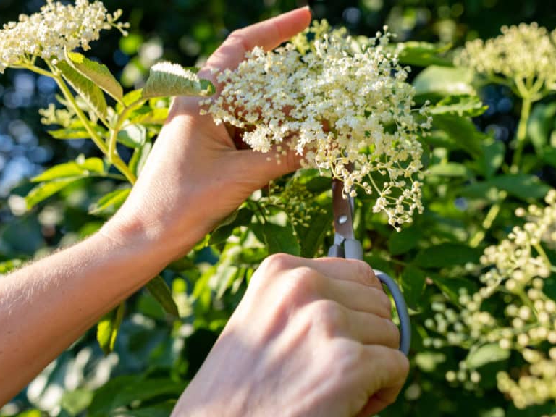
* **dist the scissors near (357, 252) to the flower umbel near (332, 111):** 104 millimeters
* **distance from camera to the flower umbel near (332, 111):** 660 millimeters
